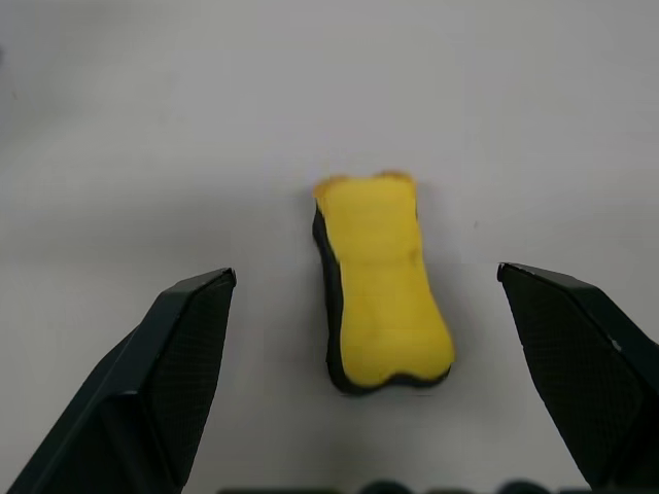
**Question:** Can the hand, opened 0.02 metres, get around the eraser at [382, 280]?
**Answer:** nope

